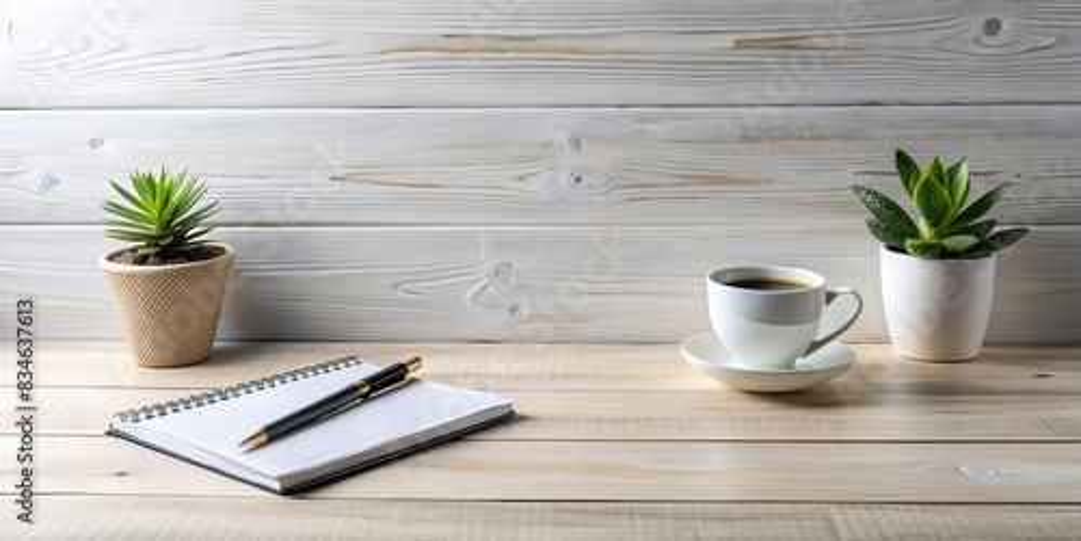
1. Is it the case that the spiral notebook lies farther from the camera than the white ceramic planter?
No.
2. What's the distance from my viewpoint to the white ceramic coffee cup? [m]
1.39
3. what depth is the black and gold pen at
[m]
1.31
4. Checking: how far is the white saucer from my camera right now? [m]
1.38
